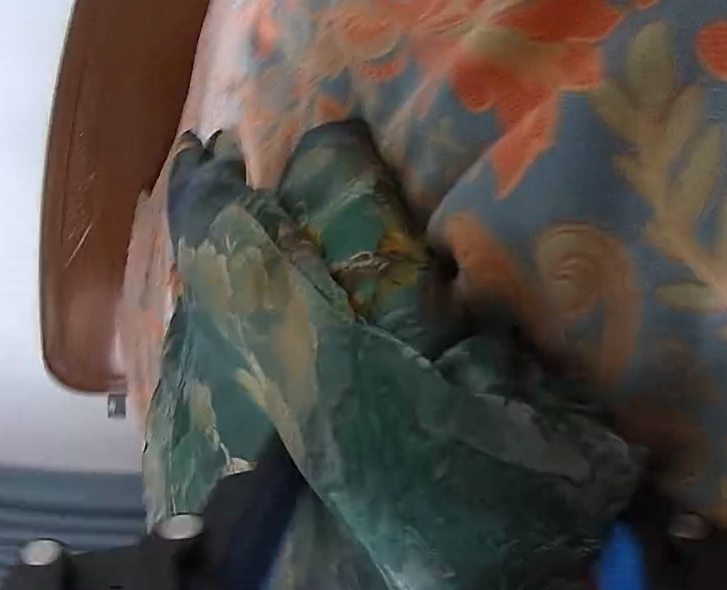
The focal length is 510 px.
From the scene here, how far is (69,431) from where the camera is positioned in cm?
213.2

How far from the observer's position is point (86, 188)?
1.62 m

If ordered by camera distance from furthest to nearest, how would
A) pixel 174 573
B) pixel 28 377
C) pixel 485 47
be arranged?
pixel 28 377
pixel 485 47
pixel 174 573

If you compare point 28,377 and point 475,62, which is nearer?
point 475,62

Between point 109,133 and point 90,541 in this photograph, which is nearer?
point 109,133

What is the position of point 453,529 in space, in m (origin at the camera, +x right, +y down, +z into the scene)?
(0.013, 0.037, 0.075)

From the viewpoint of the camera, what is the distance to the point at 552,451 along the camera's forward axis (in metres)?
0.07

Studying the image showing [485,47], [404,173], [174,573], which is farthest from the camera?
[404,173]

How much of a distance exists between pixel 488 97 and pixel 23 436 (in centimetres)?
269.4

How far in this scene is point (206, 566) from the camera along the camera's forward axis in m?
0.07

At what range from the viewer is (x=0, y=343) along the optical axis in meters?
1.83

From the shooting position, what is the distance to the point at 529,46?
8.8 centimetres

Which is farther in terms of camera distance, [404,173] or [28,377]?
[28,377]

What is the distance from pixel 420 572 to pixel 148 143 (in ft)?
5.90

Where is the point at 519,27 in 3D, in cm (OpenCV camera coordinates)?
(3.0, -5.3, 8.9)

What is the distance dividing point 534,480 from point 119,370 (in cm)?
215.0

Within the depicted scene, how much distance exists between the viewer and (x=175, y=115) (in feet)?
5.22

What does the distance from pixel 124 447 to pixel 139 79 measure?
5.592 feet

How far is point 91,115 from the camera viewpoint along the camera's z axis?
152.2cm

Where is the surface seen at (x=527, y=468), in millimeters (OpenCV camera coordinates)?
(24, 27, 72)

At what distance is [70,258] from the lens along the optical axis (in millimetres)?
1709

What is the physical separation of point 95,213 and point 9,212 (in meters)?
0.41

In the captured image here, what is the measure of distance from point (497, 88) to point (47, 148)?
191.7 cm
